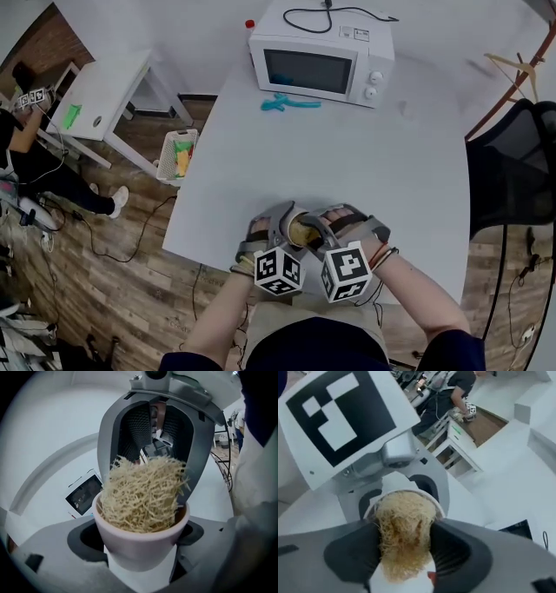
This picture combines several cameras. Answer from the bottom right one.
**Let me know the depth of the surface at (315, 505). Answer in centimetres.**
~16.0 centimetres

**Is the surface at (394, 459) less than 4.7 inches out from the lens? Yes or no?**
yes

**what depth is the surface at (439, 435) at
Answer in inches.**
~64.3 inches

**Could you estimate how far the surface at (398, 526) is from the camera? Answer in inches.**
~2.7 inches

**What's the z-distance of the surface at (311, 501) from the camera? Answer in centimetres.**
~15.7 centimetres

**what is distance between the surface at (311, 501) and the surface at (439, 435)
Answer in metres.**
~1.765 metres

